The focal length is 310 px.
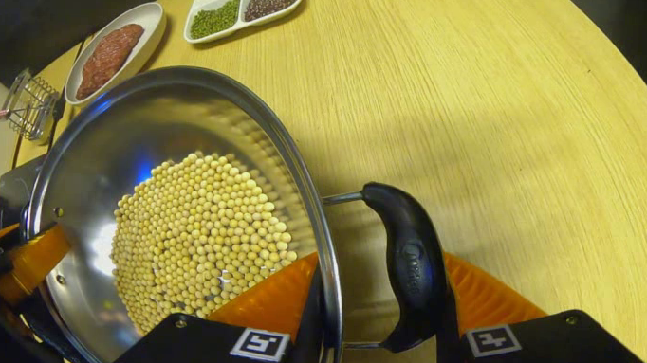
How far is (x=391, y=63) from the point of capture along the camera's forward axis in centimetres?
23.9

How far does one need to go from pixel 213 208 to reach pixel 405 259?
0.486ft

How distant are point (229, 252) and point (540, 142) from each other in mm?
239

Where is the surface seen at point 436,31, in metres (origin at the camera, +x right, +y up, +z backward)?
(0.105, 0.158, -0.239)

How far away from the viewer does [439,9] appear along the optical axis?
0.813 feet

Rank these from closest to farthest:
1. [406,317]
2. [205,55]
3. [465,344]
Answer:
[465,344] < [406,317] < [205,55]

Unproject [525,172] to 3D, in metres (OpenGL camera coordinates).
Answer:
(0.139, 0.001, -0.179)

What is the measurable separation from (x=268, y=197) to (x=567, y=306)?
0.22 meters

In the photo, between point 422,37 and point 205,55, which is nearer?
point 422,37

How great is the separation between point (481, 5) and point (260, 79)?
24.9 cm

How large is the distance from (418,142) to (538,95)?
11.4 centimetres

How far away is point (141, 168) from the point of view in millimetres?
232

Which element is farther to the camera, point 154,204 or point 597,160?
point 154,204

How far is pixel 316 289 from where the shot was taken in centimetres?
11.7

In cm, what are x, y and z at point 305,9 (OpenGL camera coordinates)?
(-2.9, 22.1, -29.7)

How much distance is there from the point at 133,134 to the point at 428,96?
24.5cm

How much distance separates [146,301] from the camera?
201 mm

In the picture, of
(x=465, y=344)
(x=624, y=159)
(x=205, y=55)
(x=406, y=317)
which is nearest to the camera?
(x=465, y=344)

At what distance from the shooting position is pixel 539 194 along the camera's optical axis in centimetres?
17.1

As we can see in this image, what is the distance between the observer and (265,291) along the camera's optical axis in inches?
4.51

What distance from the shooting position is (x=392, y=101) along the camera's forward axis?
0.741 ft

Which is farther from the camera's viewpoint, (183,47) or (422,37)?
(183,47)

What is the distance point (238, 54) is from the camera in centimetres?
29.4
